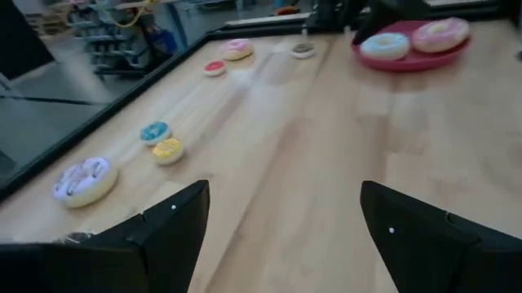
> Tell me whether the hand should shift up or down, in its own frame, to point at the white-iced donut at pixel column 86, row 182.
Down
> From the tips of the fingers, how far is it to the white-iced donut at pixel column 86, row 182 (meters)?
0.343 metres
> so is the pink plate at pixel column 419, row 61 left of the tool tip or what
No
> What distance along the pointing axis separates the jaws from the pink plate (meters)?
0.346 metres
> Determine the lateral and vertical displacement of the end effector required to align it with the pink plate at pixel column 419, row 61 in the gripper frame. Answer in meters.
Right: 0.238 metres, up: 0.045 metres
